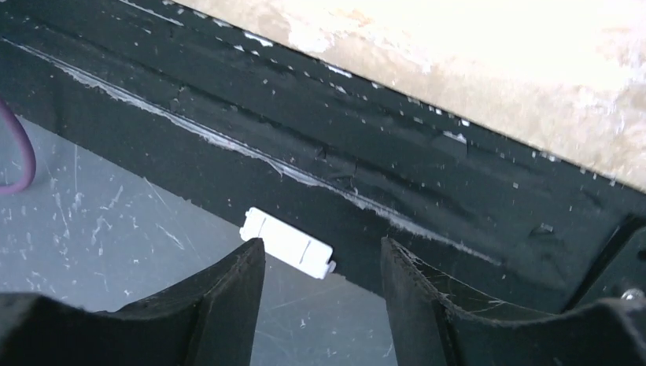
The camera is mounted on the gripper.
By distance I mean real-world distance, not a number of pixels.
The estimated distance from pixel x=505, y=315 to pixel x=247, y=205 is 0.16 meters.
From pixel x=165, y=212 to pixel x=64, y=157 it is 0.09 meters.
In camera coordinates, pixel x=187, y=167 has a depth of 0.21 meters.
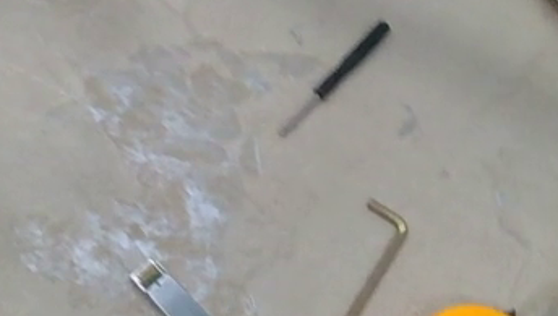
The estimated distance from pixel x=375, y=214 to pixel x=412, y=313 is 0.05 meters.
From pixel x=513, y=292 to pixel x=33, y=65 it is 0.25 meters.
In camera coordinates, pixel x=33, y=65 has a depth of 0.34 meters.
